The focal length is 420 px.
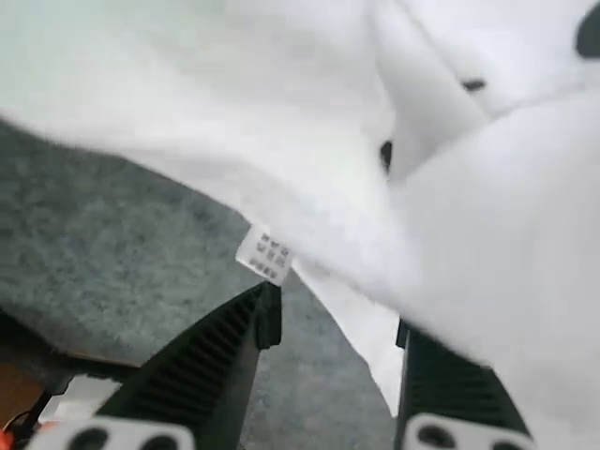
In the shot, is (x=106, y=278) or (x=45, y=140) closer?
(x=45, y=140)

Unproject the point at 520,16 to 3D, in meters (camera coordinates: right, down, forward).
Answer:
(0.045, -0.045, 0.091)

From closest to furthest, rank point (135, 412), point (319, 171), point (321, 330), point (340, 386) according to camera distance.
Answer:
point (135, 412), point (319, 171), point (321, 330), point (340, 386)

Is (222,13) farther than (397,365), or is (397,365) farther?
(397,365)

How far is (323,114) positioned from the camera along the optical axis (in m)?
0.114

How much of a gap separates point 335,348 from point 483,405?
3.98 inches

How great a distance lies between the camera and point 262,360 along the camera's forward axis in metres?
0.193

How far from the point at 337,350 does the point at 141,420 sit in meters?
0.111

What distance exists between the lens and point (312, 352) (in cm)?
18.3

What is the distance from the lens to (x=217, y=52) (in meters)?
0.107

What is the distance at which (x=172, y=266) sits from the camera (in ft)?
0.529

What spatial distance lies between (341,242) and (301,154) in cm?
3.2

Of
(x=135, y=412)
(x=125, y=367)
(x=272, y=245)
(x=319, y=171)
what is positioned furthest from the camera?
(x=125, y=367)

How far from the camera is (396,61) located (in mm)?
101

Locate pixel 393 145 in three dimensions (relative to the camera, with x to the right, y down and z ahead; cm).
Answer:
(2.3, -2.2, 11.5)

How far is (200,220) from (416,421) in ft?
0.314

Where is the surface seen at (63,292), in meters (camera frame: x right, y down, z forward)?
(-0.106, 0.029, 0.184)

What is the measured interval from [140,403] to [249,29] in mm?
85

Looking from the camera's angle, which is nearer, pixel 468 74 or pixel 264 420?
pixel 468 74

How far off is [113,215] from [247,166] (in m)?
0.059

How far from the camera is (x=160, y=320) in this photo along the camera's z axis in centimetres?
18.6

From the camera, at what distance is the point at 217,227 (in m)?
0.144

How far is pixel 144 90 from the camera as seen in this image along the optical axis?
11.6cm
